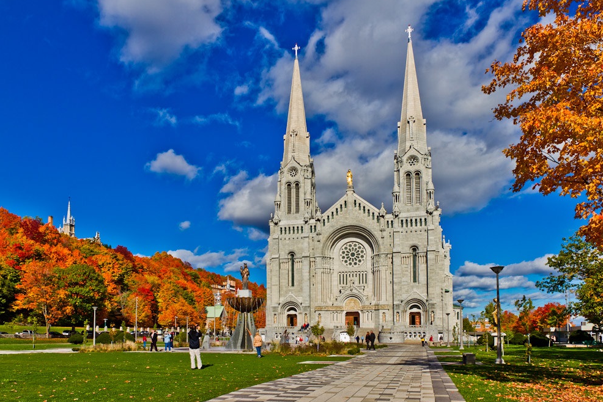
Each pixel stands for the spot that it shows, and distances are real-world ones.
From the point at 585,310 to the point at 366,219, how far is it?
40.8 m

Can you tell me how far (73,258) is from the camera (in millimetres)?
69366

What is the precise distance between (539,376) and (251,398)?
466 inches

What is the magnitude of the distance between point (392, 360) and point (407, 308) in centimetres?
4215

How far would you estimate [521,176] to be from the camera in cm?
1658

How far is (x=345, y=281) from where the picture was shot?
76086 mm

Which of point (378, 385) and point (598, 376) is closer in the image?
point (378, 385)

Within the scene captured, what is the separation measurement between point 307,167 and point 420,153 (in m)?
16.3

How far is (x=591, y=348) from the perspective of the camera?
49819 millimetres

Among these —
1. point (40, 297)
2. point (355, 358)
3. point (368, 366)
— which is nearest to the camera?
point (368, 366)

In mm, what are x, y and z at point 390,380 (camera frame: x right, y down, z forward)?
(2819, 5703, 17513)

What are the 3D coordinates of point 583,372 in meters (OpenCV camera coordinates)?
(10.79, 6.60, 21.18)

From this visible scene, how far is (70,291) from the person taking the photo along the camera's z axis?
61.5 metres

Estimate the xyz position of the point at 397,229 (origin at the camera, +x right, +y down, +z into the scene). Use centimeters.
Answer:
(1263, 373, 7243)

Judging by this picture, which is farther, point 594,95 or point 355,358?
point 355,358

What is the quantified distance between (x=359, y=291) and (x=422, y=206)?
46.5 feet

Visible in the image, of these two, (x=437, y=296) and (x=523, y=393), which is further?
(x=437, y=296)

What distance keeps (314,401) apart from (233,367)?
10185 millimetres

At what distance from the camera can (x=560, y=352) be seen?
1605 inches

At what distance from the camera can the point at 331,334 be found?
218 ft

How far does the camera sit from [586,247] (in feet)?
112

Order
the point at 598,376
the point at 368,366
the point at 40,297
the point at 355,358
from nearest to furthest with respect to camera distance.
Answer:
the point at 598,376 → the point at 368,366 → the point at 355,358 → the point at 40,297

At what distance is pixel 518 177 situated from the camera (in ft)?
55.0
